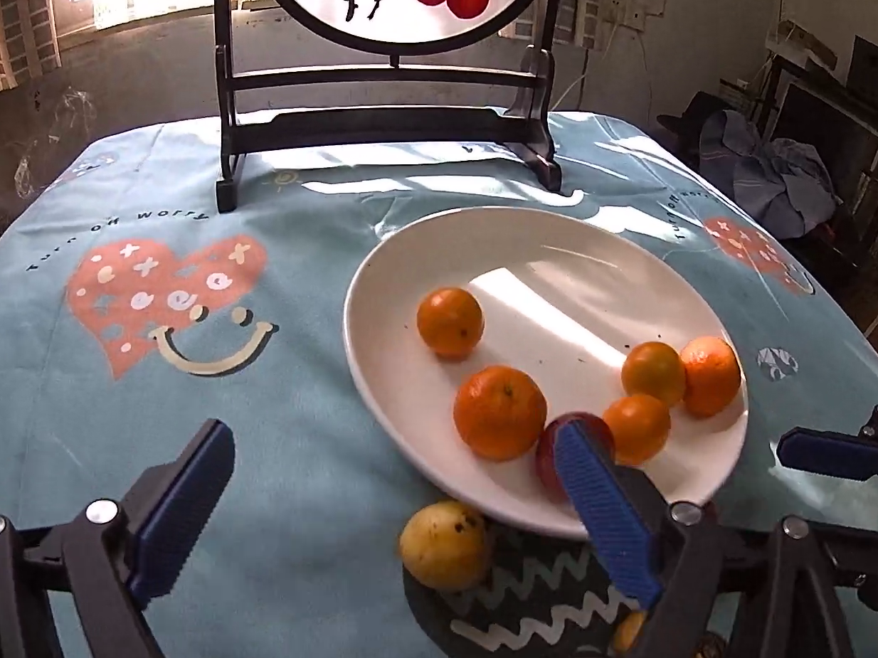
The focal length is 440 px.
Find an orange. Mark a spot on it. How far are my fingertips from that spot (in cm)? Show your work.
Where the fingertips would meet: pixel (392, 415), depth ≈ 13.1 cm
Orange: pixel (501, 407), depth ≈ 18.7 cm
Ahead = object depth − fingertip depth = 18.7 − 13.1 = 5.6 cm
Right of the fingertips ≈ 4.8 cm
Down from the fingertips ≈ 1.2 cm
Straight-line distance = √(ahead² + right² + down²) = √(5.6² + 4.8² + 1.2²) = 7.5 cm
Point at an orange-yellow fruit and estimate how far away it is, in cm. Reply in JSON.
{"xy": [651, 368], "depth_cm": 21.0}
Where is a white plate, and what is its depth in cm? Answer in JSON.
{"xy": [568, 295], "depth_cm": 30.0}
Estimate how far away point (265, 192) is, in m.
0.393
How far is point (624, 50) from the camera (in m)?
0.989
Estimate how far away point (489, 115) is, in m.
0.461
